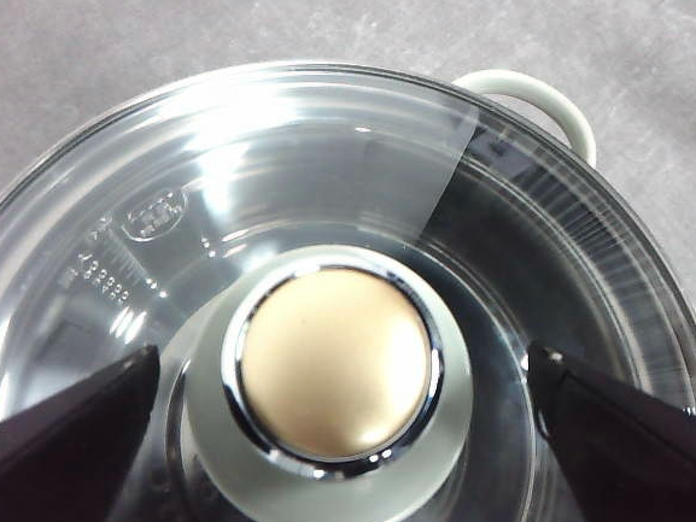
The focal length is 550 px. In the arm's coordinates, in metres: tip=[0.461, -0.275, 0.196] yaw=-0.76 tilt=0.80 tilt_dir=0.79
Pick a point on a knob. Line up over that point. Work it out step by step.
Knob: at (335, 376)
Where the gripper would land: (344, 360)
Offset right in the image ≈ -0.002 m
Offset up in the image ≈ -0.008 m
Image right, in the arm's axes = (cos(yaw), sin(yaw)) = (cos(-0.76), sin(-0.76)) = (0.725, -0.689)
Image up, in the arm's axes = (-sin(yaw), cos(yaw)) = (0.689, 0.725)
Move = offset right × image right + offset up × image up = -0.002 × (0.725, -0.689) + (-0.008) × (0.689, 0.725) = (-0.007, -0.004) m
New position = tip + move = (0.461, -0.275) + (-0.007, -0.004) = (0.454, -0.279) m
Length of the move = √((-0.007)² + (-0.004)²) = 0.008 m
Lined up to begin with (within 0.02 m)? 0.008 < 0.02, so yes
